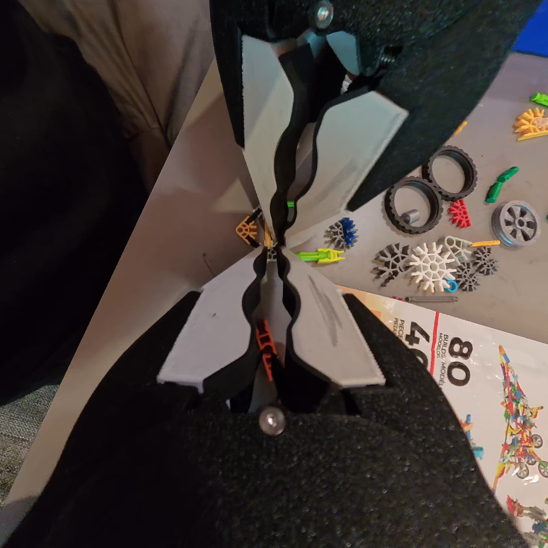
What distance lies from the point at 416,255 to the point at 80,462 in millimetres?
205

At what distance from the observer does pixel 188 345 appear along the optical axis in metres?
0.07

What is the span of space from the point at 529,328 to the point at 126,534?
0.27 metres

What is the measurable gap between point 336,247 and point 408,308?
63mm

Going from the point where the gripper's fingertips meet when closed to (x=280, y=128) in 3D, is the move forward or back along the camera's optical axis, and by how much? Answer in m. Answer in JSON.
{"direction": "back", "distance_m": 0.058}

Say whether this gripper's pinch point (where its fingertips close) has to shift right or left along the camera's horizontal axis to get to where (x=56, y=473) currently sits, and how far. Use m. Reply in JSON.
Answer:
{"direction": "left", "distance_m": 0.045}

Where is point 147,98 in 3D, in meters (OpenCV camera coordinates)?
(-0.151, -0.210, 0.275)

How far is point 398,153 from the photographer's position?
7.5 cm

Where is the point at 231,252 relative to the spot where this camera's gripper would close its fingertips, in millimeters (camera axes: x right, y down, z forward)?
(-30, 0, 6)

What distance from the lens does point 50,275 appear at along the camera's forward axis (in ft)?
0.52

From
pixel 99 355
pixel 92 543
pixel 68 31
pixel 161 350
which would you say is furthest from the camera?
pixel 68 31

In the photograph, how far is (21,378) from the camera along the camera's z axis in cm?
19.1

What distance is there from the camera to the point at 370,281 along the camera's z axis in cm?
17.0

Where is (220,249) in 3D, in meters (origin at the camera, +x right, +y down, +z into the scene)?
(-0.037, -0.017, 0.158)

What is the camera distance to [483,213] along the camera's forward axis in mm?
189

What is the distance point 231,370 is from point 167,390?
1.7 centimetres

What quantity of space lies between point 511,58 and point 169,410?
14.61 inches

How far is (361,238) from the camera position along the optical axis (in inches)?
6.80

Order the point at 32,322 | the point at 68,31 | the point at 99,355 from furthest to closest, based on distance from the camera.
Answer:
the point at 68,31 > the point at 32,322 > the point at 99,355

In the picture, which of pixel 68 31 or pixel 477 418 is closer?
pixel 477 418

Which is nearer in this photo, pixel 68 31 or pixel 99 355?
pixel 99 355

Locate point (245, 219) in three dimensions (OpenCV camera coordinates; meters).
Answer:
(-0.019, -0.038, 0.159)

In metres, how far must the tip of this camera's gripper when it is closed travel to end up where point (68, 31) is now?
0.33

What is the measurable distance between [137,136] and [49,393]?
929 millimetres

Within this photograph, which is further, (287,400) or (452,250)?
(452,250)

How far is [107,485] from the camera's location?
42 millimetres

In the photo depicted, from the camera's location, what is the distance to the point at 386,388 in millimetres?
63
